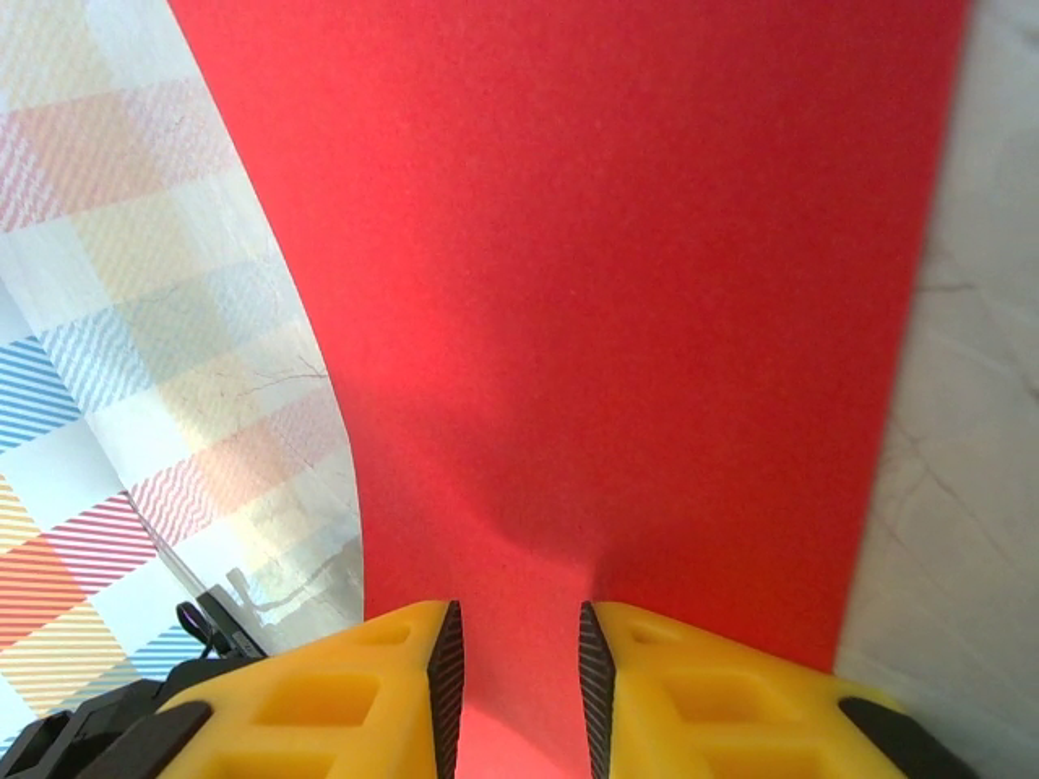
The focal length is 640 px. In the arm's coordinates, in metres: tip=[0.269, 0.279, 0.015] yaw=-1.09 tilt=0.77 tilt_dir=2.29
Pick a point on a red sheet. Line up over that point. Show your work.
Red sheet: pixel (601, 242)
Spot straight below the gripper: (561, 594)
Offset right in the picture: about 0.004 m
Offset up in the picture: about 0.059 m
Picture right, in the arm's axes = (cos(yaw), sin(yaw)) = (cos(-1.09), sin(-1.09)) = (0.462, -0.887)
Picture up, in the arm's axes = (-sin(yaw), cos(yaw)) = (0.887, 0.462)
Move = offset right * picture right + offset up * picture up = 0.004 * (0.462, -0.887) + 0.059 * (0.887, 0.462) = (0.054, 0.024) m
Target = tip + move = (0.269, 0.279) + (0.054, 0.024) = (0.323, 0.303) m
Length of the move = sqrt(0.054^2 + 0.024^2) = 0.059 m
Lined up already (within 0.02 m)? 0.059 >= 0.02, so no
